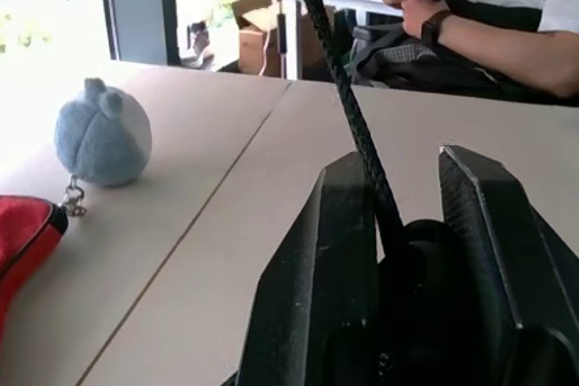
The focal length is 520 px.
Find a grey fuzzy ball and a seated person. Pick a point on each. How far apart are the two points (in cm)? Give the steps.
Grey fuzzy ball: pixel (101, 132), depth ≈ 36.2 cm
Seated person: pixel (519, 12), depth ≈ 87.2 cm
Offset in the image plane ≈ 50.5 cm
Depth offset = 87.2 - 36.2 = 51.0 cm
Straight-line distance = sqrt(offset in the image plane^2 + depth offset^2) = sqrt(50.5^2 + 51.0^2) = 71.8 cm
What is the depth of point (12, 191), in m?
0.38
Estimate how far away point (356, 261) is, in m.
0.06
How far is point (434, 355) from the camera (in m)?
0.07
